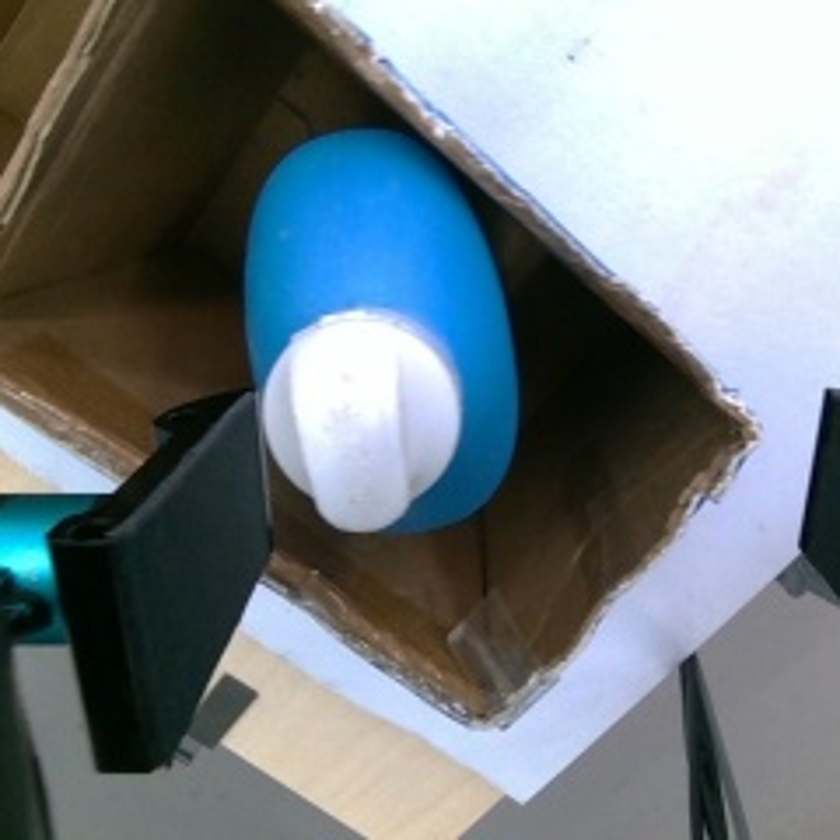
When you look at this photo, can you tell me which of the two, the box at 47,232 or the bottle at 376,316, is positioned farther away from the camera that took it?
The box.
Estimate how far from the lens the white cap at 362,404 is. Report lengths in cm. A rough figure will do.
About 12 centimeters.
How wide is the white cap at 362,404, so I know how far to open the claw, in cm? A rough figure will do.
About 3 centimeters.
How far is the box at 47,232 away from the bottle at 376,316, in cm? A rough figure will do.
About 10 centimeters.
